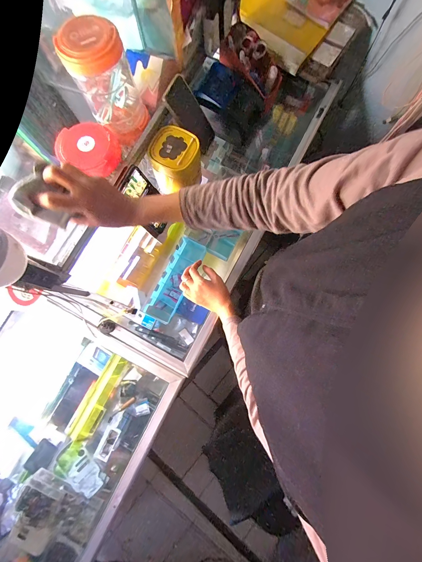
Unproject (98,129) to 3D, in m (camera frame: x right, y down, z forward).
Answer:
(-0.229, -0.308, 0.488)

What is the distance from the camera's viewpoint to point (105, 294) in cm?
92.1

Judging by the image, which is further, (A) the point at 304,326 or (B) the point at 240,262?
(B) the point at 240,262

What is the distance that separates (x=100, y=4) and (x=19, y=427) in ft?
4.402

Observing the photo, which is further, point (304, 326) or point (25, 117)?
point (25, 117)

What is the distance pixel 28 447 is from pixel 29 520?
0.271 m

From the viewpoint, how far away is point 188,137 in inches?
21.87

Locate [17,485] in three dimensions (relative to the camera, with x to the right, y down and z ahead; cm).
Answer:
(-66.2, 69.9, 82.1)

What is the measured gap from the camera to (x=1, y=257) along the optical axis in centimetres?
27.0

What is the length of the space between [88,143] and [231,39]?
1.454ft

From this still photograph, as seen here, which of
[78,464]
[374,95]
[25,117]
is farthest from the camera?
[25,117]

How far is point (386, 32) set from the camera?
0.662 metres

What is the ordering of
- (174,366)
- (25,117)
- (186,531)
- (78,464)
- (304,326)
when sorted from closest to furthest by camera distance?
(304,326) → (174,366) → (78,464) → (25,117) → (186,531)

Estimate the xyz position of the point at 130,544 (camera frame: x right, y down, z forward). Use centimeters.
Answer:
(-44.1, 144.7, 131.8)

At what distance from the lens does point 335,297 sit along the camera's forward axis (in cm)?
21.6

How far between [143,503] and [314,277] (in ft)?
5.698

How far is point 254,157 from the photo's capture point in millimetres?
812

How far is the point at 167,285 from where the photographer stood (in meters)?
0.768

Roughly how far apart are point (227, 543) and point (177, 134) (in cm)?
189.2

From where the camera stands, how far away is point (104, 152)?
0.474 m

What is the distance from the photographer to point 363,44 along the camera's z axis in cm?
70.7

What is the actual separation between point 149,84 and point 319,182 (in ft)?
1.618
